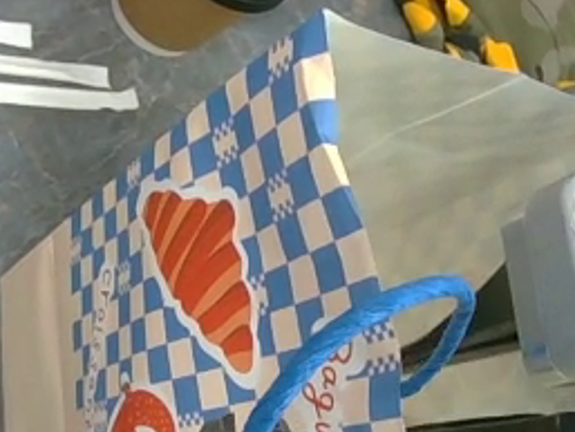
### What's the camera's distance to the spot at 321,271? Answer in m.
0.230 meters.

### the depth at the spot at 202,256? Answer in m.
Its depth is about 0.273 meters.

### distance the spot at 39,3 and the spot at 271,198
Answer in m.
Around 0.316 meters.

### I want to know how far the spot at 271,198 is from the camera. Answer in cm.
Roughly 24.6 centimeters.

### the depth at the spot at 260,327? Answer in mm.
That's 250 millimeters.

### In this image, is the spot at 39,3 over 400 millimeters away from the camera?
yes

